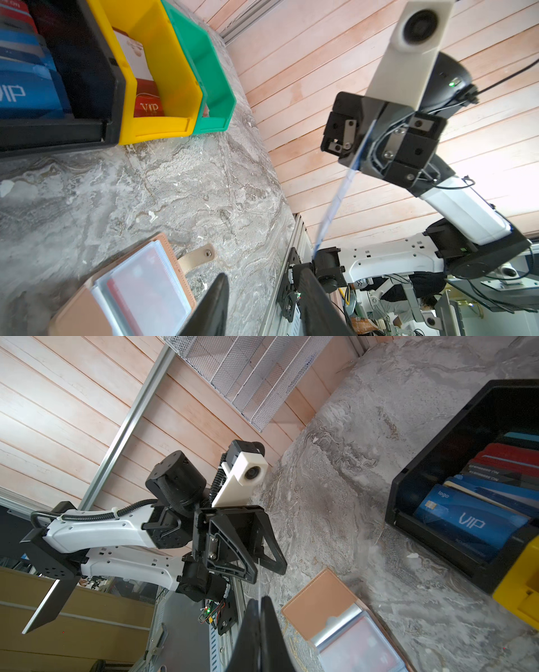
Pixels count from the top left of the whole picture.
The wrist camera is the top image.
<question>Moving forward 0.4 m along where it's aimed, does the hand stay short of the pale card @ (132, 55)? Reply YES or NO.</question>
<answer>NO</answer>
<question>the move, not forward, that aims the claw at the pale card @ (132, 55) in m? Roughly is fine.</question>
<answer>0.18 to the left, then 0.11 up</answer>
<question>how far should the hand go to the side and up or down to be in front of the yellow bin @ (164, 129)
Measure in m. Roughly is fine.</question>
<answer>0.13 to the left, then 0.02 up</answer>
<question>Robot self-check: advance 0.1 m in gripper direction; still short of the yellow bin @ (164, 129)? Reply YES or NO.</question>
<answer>YES</answer>
